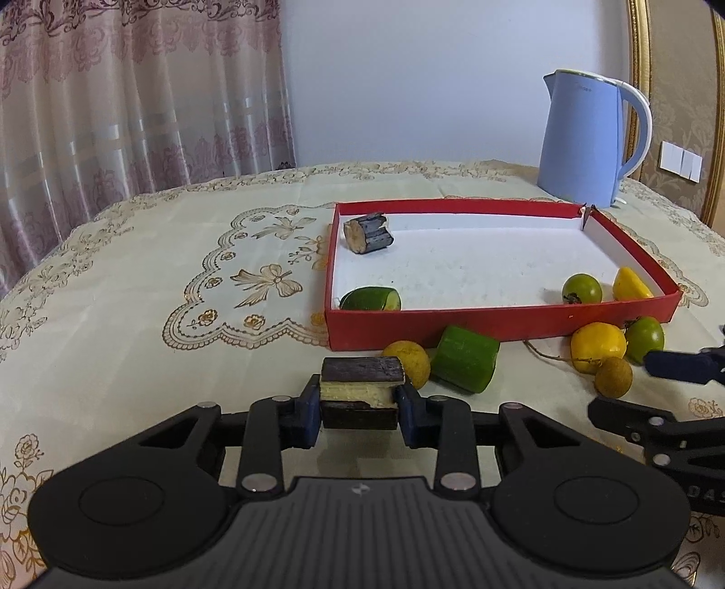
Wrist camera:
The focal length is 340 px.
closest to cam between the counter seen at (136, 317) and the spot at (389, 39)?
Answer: The counter seen at (136, 317).
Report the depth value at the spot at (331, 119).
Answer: 117.3cm.
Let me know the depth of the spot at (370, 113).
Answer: 112.7cm.
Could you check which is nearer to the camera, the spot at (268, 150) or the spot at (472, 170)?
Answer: The spot at (472, 170).
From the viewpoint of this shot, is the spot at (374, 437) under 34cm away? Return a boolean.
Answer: True
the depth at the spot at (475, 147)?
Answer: 111.4cm.
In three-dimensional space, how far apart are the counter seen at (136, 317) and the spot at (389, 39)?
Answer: 120.4cm.
